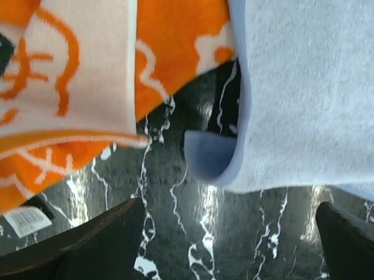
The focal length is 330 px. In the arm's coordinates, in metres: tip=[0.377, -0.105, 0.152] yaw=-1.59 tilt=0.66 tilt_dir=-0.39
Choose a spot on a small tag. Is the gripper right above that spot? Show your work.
Small tag: pixel (25, 219)
Spot straight below the gripper: (188, 148)
Offset right in the image ≈ -0.131 m
Offset up in the image ≈ -0.053 m
Image right, in the arm's axes = (cos(yaw), sin(yaw)) = (cos(-1.59), sin(-1.59)) = (-0.019, -1.000)
Image up, in the arm's axes = (-sin(yaw), cos(yaw)) = (1.000, -0.019)
Move = offset right × image right + offset up × image up = -0.131 × (-0.019, -1.000) + (-0.053) × (1.000, -0.019) = (-0.051, 0.132) m
Target = tip + move = (0.377, -0.105) + (-0.051, 0.132) = (0.326, 0.027) m
Distance to move = √((-0.051)² + 0.132²) = 0.142 m
Lined up (within 0.02 m)? 0.142 ≥ 0.02, so no
